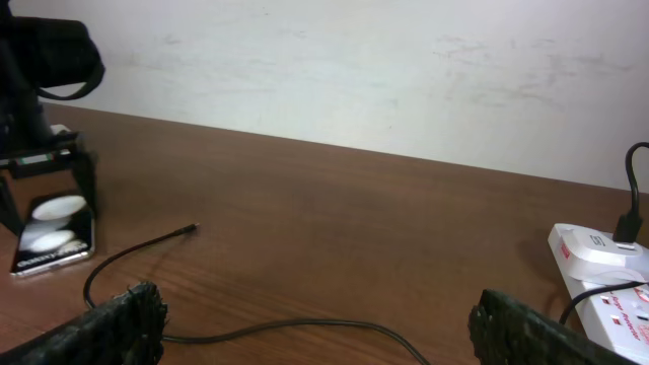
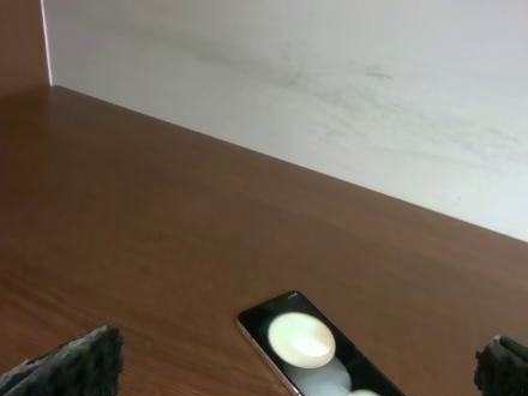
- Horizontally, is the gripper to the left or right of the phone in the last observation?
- left
